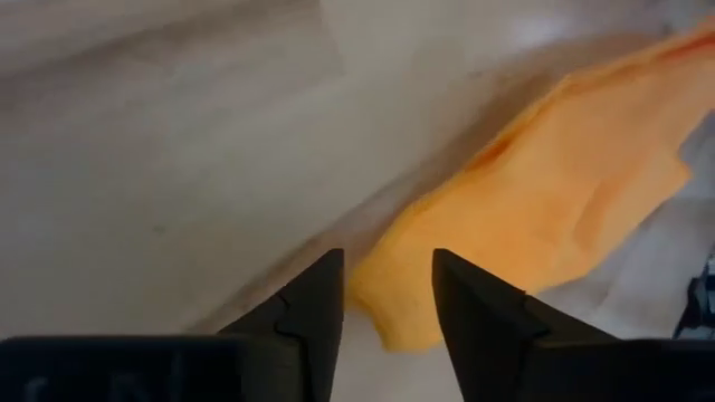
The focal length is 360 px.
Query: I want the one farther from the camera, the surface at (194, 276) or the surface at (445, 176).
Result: The surface at (445, 176)
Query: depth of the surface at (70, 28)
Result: Approx. 0.083 m
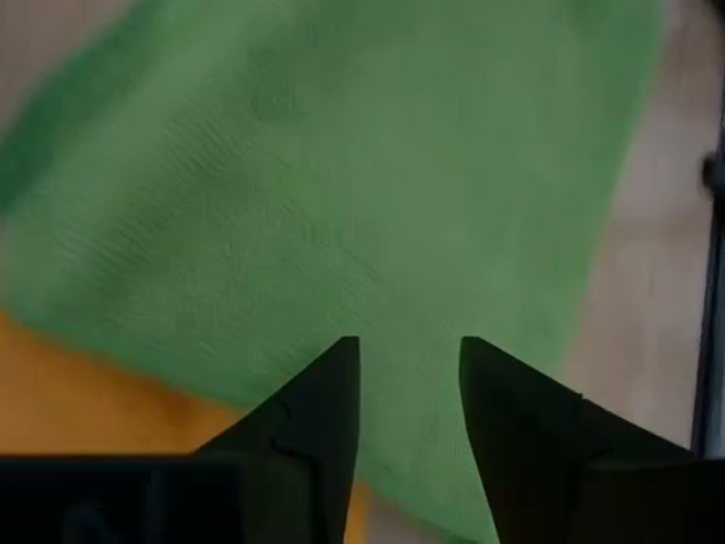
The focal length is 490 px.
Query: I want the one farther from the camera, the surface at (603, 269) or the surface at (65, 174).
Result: The surface at (603, 269)
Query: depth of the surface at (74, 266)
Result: Approx. 0.117 m
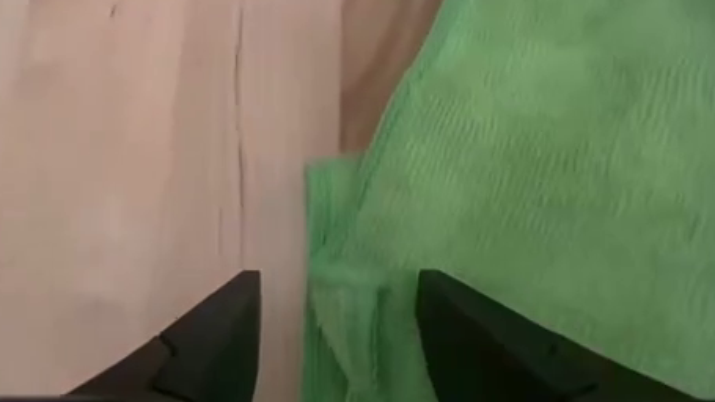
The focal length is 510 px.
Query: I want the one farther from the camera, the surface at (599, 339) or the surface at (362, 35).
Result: The surface at (362, 35)
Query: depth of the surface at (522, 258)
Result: Approx. 0.118 m
